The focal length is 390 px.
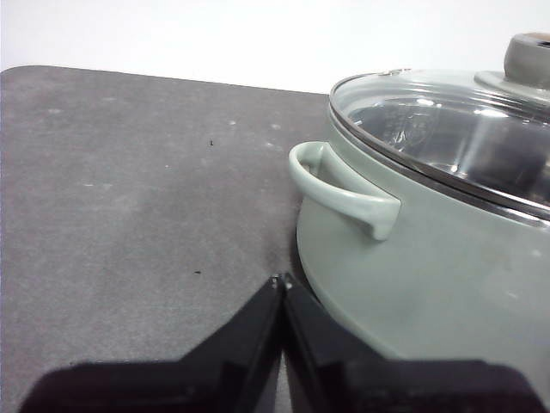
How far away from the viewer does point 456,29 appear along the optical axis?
2.423 ft

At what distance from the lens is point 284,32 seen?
715 millimetres

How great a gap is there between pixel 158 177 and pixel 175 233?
4.02 inches

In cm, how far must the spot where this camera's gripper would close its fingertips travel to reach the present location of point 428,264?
10.8

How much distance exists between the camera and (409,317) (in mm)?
218

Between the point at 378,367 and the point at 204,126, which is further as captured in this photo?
the point at 204,126

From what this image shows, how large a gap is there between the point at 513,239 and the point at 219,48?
65.9 cm

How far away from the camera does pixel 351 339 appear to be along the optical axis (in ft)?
0.286

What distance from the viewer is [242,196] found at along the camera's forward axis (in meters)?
0.407

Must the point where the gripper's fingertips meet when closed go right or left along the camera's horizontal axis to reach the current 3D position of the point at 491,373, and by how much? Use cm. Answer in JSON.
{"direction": "right", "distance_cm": 2.8}

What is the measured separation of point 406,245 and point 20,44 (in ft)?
2.510

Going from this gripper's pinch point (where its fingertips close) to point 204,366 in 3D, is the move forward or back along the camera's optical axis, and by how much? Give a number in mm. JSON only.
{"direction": "back", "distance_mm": 66}

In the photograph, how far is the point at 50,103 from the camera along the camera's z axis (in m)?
0.551

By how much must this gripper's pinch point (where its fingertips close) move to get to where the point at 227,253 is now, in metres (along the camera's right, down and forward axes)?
(-0.047, 0.009, 0.204)

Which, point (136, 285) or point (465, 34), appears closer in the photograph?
point (136, 285)

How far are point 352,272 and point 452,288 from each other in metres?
0.059

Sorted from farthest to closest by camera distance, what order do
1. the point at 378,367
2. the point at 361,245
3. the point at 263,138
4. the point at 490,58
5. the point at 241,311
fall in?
1. the point at 490,58
2. the point at 263,138
3. the point at 361,245
4. the point at 241,311
5. the point at 378,367

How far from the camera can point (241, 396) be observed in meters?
0.070

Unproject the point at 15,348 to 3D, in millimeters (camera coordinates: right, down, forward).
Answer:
(-157, 84, 231)

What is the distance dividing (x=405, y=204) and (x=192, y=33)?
0.628m

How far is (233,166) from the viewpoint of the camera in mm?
462

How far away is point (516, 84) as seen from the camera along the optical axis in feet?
0.840

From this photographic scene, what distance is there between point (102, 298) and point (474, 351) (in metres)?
0.234

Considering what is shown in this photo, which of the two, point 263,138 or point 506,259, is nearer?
point 506,259

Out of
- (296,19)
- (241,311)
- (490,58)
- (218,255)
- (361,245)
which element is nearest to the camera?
(241,311)

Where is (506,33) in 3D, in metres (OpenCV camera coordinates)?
(0.431, -0.332, 0.750)

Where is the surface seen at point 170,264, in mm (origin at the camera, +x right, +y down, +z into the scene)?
(-87, 45, 307)
